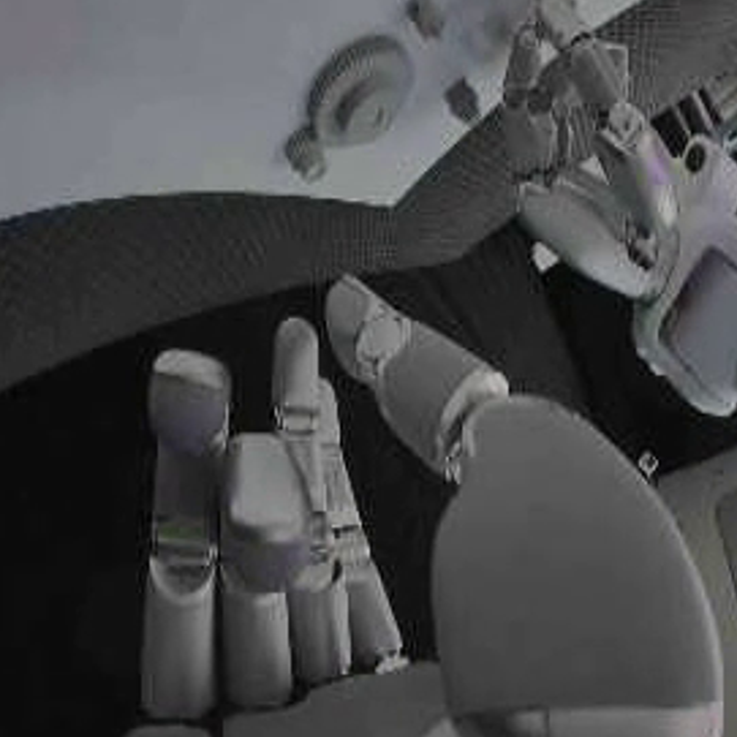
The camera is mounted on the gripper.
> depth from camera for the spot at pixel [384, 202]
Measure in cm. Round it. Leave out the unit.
35
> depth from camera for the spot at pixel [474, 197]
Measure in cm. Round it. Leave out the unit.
49
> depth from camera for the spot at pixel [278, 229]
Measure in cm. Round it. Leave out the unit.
29
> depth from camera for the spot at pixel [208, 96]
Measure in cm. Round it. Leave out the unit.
14
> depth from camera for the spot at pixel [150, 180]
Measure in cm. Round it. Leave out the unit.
16
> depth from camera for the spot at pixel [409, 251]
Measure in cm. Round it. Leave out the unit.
56
